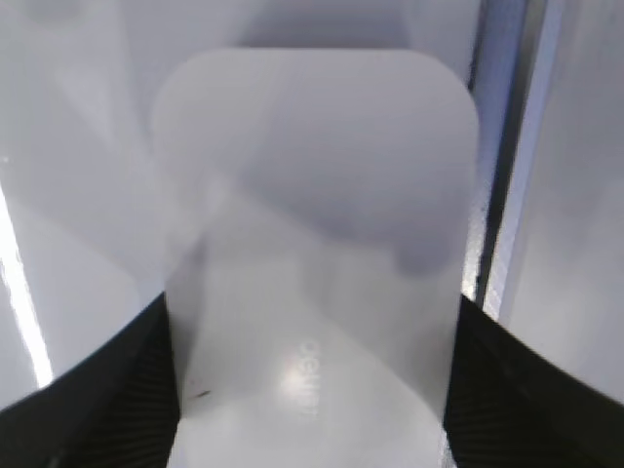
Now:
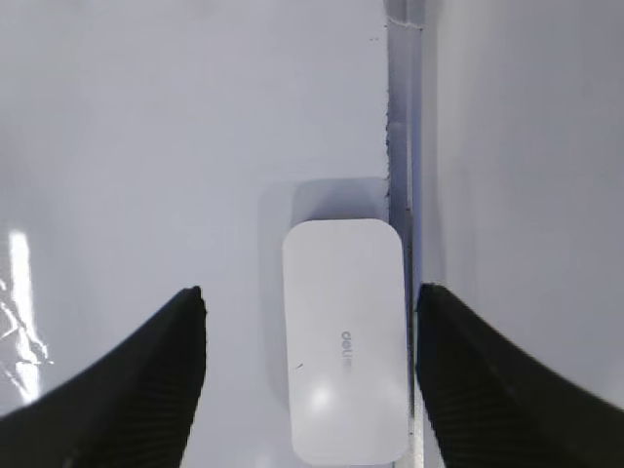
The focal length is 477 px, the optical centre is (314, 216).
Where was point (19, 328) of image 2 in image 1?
out of view
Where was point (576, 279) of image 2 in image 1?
out of view
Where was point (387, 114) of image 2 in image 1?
out of view
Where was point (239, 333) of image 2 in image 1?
[136, 258]
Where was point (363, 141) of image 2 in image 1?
out of view
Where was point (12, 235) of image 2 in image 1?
out of view
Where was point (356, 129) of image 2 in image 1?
out of view
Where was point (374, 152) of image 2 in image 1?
out of view
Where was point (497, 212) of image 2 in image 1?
out of view
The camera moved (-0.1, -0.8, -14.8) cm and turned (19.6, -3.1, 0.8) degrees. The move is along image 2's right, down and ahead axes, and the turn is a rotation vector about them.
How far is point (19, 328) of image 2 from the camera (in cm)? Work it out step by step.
Match in image 1: out of view, so can't triangulate
Depth ≈ 28.7 cm
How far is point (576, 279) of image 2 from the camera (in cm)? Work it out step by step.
Match in image 1: out of view, so can't triangulate
Depth ≈ 27.8 cm
